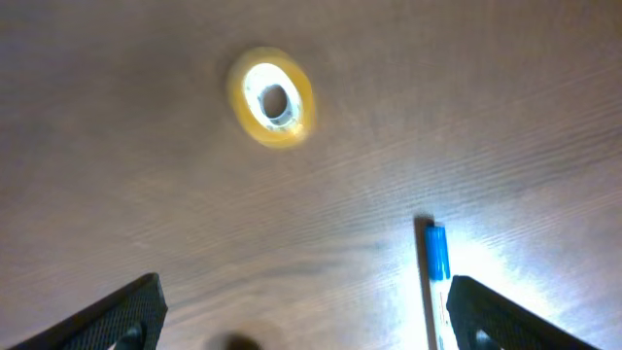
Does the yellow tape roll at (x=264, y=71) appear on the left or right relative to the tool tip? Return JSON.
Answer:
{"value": "left"}
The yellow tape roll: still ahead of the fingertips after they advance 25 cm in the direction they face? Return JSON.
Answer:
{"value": false}
